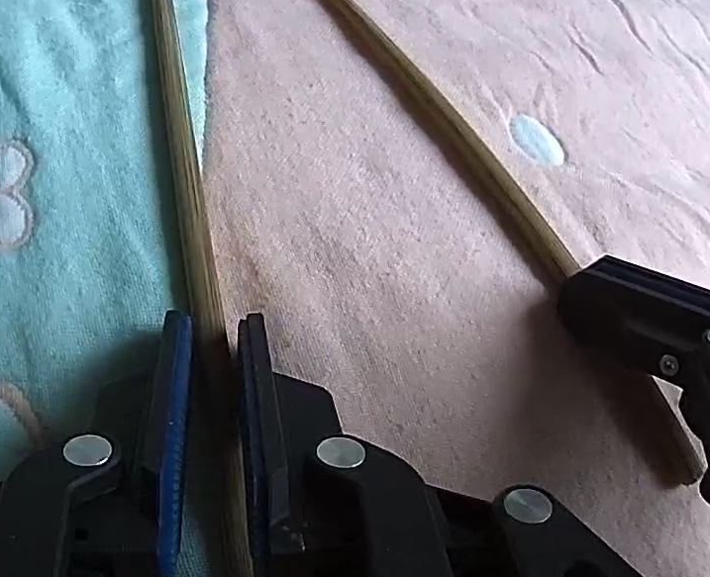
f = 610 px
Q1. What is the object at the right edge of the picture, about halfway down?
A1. It is part of a black mechanical gripper.

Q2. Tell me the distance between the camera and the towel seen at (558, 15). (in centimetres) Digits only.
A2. 24.2

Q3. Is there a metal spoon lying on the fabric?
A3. No, there isn't.

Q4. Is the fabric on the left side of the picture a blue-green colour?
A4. Yes, it is.

